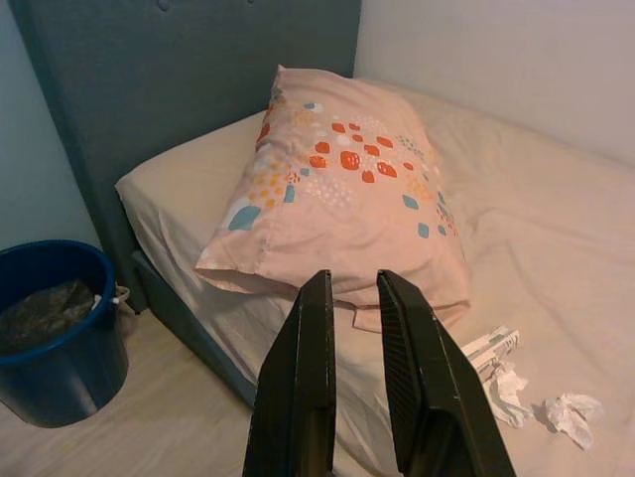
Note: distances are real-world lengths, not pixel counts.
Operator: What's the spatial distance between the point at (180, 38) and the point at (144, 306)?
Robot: 64.8 cm
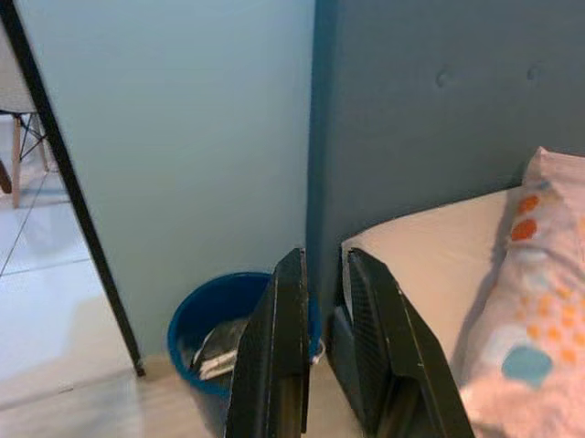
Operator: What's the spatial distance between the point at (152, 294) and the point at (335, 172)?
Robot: 47.6 cm
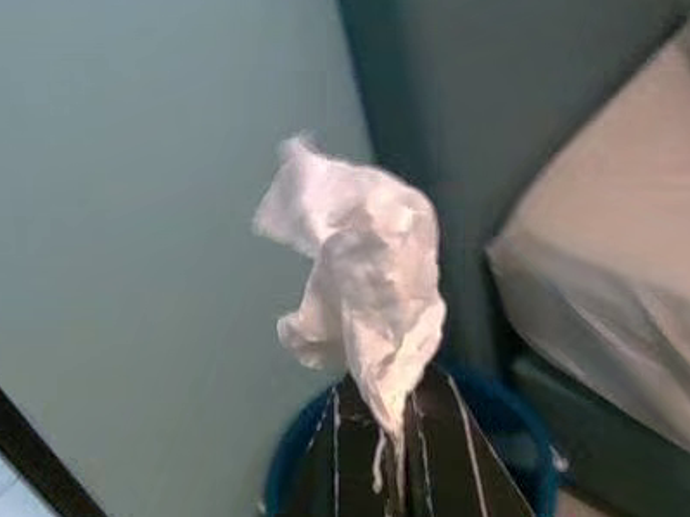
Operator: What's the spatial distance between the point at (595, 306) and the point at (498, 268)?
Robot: 11.7 cm
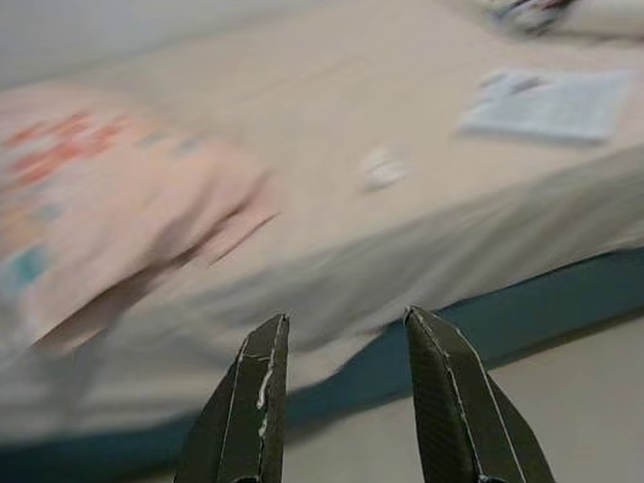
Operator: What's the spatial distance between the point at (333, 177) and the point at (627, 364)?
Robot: 62.5 cm
